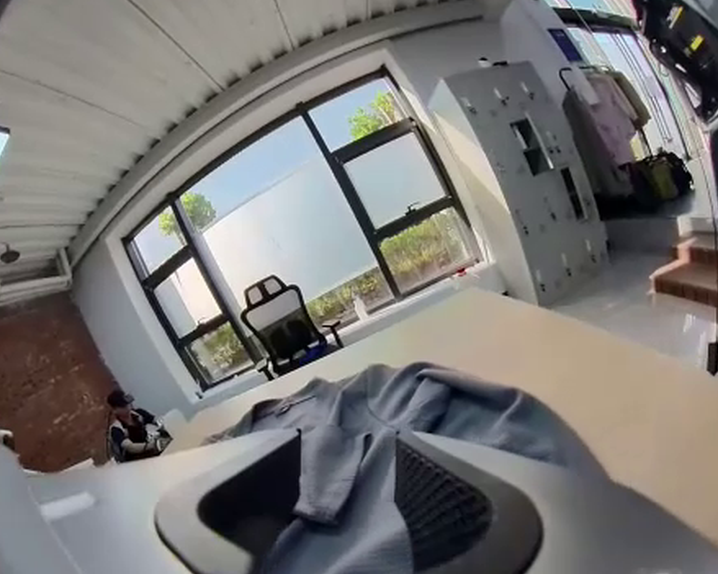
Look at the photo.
Please give distance of pixel (198, 442) from the shirt at (473, 409).
1. 64 cm
2. 107 cm
3. 38 cm
4. 23 cm
-> 1
Tell me how far into the scene pixel (203, 159) sits, measured from the camera.
1. 320 cm
2. 491 cm
3. 209 cm
-> 3
Camera distance of pixel (324, 228)?
1. 232 cm
2. 154 cm
-> 1
which is deeper pixel (291, 246) or the shirt at (473, 409)
1. pixel (291, 246)
2. the shirt at (473, 409)
-> 1
